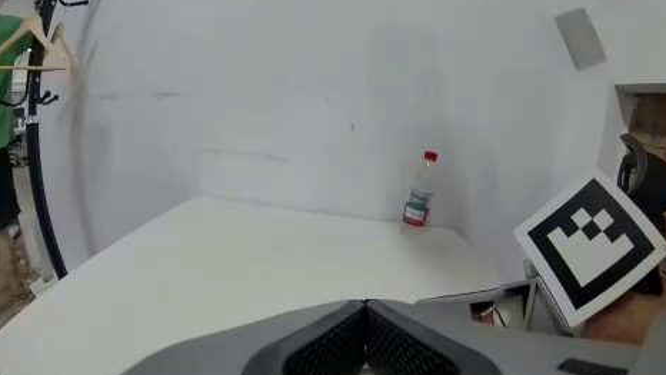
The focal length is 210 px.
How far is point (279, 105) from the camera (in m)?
0.557
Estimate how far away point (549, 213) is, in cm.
10.1
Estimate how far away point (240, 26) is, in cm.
48.8
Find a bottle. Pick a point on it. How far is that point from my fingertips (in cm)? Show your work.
Where the fingertips would meet: at (378, 286), depth ≈ 11.0 cm
Bottle: at (415, 215), depth ≈ 55.2 cm
Forward = object depth - fingertip depth = 55.2 - 11.0 = 44.2 cm
Right of the fingertips ≈ 12.6 cm
Down from the fingertips ≈ 2.1 cm
Distance = √(forward² + right² + down²) = √(44.2² + 12.6² + 2.1²) = 46.0 cm
